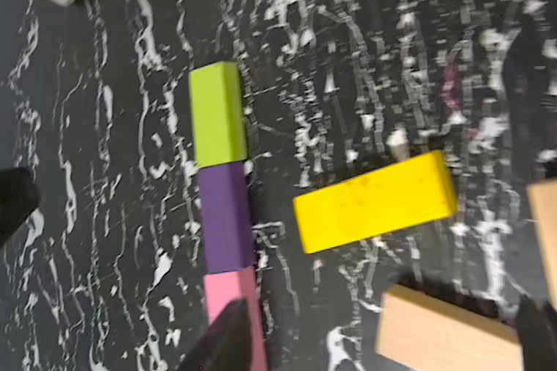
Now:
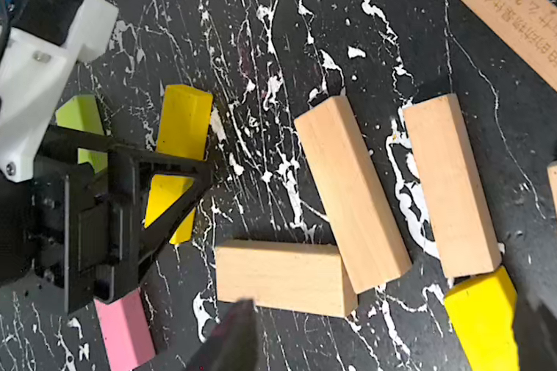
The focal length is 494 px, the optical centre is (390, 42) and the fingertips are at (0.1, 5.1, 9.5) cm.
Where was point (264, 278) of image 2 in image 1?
[450, 352]
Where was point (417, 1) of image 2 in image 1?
out of view
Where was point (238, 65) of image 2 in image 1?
[444, 88]
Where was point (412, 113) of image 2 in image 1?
out of view
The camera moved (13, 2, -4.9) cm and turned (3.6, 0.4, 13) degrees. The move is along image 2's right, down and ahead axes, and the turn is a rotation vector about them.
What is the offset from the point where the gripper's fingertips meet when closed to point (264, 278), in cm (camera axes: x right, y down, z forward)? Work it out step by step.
Match in image 1: (450, 352)
Lens distortion: small
Corrected for the turn = (450, 352) rotated by (-3.6, -0.4, -13) degrees = (523, 374)
Shift in x = 523 − 264 = 259 px
Pixels from centre = 523 − 390 = 133 px
Depth = (focal length × move right − pixels from centre × move ahead) ÷ shift = (494 × 13 − 133 × (-4.9)) ÷ 259 = (6422 − (-651.7)) ÷ 259 = 7073.7 ÷ 259 = 27.3 cm
Right of the camera ≈ -6.9 cm
Down from the camera ≈ 12.2 cm
Offset = (right, down, depth) − fingertips = (-6.9, 12.2, 27.3) − (0.1, 5.1, 9.5) = (-7.0, 7.1, 17.8) cm
Would the fingertips close on that exact spot? no
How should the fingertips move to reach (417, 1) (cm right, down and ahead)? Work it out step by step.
Match in image 1: out of view, so can't triangulate
Depth by eye ≈ 25.6 cm
Right of the camera = (x − centre x) × depth ÷ focal length = (417 − 390) × 25.6 ÷ 494 = 1.4 cm
Down from the camera = (y − centre y) × depth ÷ focal length = (1 − 42) × 25.6 ÷ 494 = -2.1 cm
Offset = (right, down, depth) − fingertips = (1.4, -2.1, 25.6) − (0.1, 5.1, 9.5) = (1.3, -7.2, 16.1) cm
Would the fingertips close on that exact spot? no
